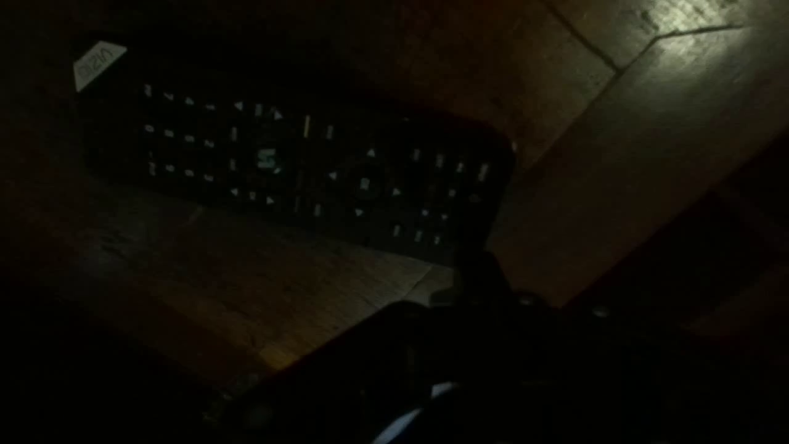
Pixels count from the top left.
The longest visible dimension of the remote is 6.3 inches.
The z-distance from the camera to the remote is 6.6 inches.
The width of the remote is 2.2 inches.
